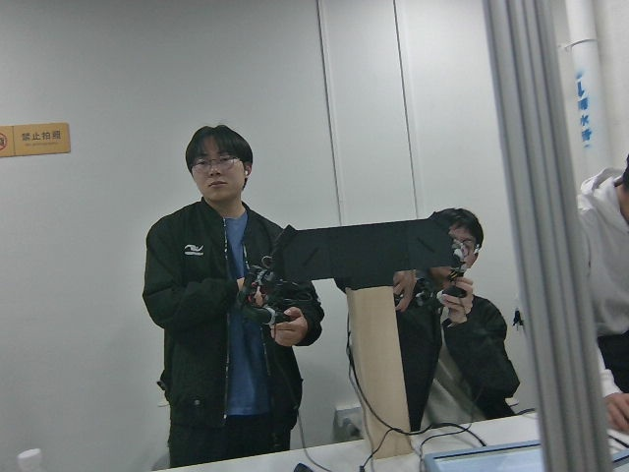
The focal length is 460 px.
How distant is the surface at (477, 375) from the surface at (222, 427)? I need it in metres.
0.72 m
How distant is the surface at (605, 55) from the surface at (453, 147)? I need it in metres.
0.83 m
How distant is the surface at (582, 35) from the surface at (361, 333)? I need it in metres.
2.05 m
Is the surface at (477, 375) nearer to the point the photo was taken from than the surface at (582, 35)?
Yes
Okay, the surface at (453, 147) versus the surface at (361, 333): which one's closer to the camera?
The surface at (361, 333)
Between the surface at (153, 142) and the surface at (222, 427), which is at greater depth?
The surface at (153, 142)
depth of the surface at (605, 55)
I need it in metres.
2.22 m
